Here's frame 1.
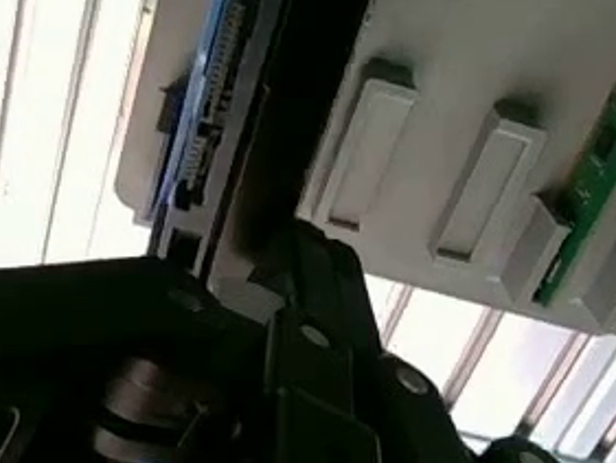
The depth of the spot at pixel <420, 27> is 29 centimeters.
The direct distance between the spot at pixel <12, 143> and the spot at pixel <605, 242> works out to 22 centimeters.
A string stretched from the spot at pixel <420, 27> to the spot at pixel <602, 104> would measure 7 centimeters.
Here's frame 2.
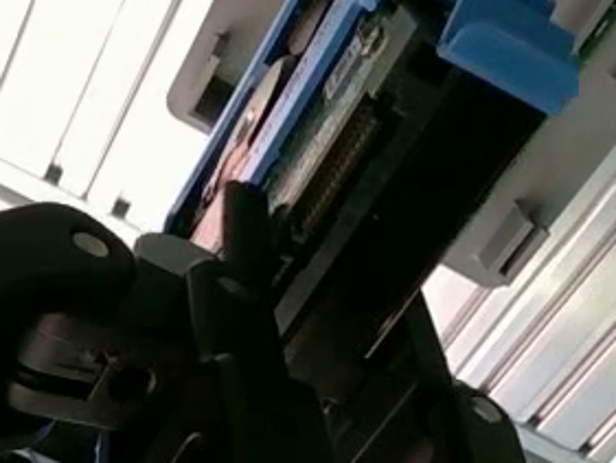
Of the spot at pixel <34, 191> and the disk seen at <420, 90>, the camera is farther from the spot at pixel <34, 191>.
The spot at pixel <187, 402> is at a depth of 10 centimeters.
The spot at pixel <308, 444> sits 9 centimeters from the camera.
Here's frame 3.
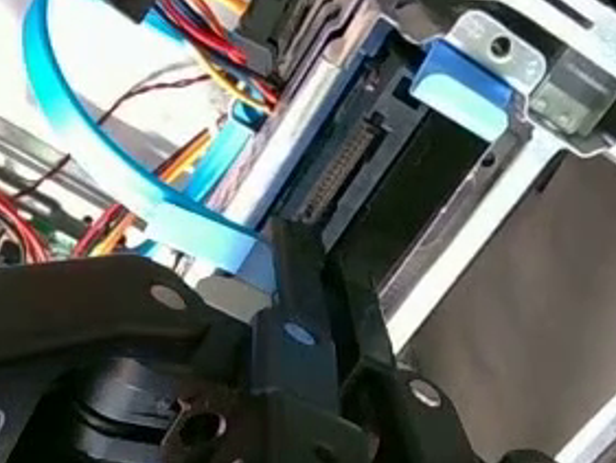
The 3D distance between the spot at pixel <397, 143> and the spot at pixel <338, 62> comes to 2 centimeters.
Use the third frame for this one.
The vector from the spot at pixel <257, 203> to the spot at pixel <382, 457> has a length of 7 centimeters.
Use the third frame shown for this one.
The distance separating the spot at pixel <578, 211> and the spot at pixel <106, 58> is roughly 16 centimeters.
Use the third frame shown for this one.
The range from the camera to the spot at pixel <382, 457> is 11 centimeters.
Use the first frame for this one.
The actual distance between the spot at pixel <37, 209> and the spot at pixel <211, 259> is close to 18 centimeters.
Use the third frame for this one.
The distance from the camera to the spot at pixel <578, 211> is 27 centimeters.
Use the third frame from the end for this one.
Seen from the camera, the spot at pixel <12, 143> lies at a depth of 31 centimeters.
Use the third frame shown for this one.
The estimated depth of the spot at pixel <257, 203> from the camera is 17 centimeters.
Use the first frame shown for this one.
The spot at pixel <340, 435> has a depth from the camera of 10 centimeters.
